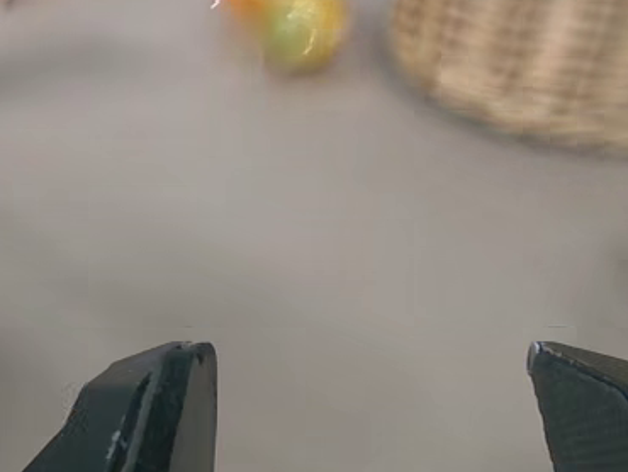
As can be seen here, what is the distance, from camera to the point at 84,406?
71 millimetres

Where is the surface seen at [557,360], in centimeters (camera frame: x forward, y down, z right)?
(9.3, 1.8, 3.5)

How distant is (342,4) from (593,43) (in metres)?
0.164

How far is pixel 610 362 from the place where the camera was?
8.7 centimetres

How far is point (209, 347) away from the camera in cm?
9.4

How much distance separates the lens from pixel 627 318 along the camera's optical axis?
0.243 meters

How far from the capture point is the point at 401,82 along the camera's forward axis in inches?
16.29

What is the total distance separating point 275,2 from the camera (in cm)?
40.6

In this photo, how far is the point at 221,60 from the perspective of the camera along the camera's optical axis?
1.412ft

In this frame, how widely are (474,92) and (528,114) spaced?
3.1cm

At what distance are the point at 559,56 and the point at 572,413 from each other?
28.1 centimetres

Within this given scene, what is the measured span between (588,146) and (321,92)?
0.151 meters

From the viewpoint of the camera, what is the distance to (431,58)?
0.370 metres

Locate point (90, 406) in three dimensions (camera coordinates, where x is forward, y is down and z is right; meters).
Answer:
(0.070, 0.019, -0.024)

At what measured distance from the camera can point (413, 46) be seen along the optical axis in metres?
0.379

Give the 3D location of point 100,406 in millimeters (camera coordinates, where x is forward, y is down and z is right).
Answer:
(70, 19, -23)
